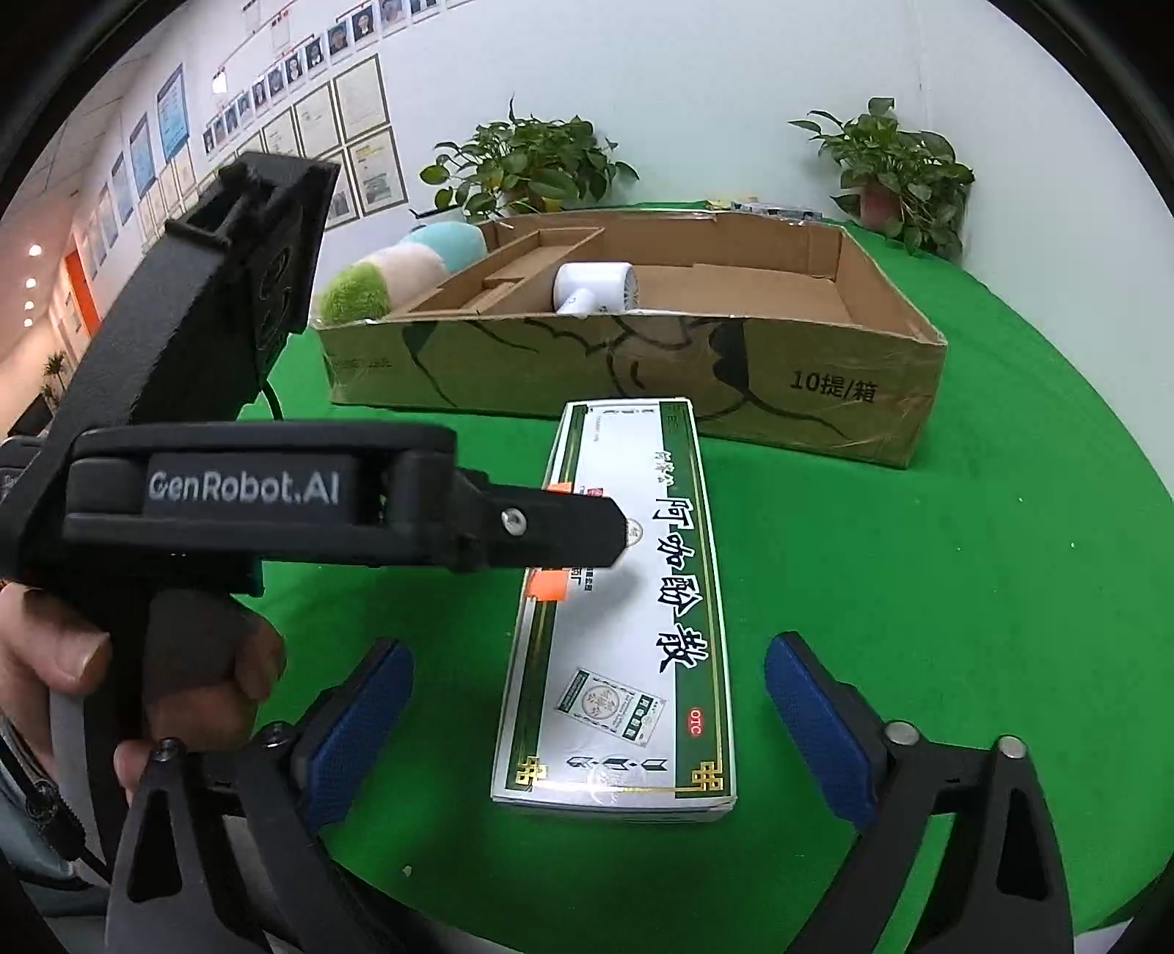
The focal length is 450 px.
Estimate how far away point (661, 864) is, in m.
0.112
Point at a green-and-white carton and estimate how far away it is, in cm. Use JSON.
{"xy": [617, 687], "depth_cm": 12.3}
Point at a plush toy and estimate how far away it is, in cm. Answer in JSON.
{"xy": [385, 279], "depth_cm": 27.8}
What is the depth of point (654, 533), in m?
0.168
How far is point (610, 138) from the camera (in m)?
0.964
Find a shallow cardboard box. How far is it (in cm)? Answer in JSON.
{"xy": [797, 346], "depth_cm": 19.8}
